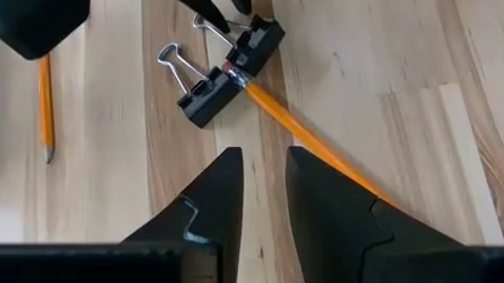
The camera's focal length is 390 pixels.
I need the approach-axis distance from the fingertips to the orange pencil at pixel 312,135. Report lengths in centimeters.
9.6
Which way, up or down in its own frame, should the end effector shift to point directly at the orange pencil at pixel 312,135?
down
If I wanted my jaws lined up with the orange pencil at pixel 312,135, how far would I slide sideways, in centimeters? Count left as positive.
-3.1
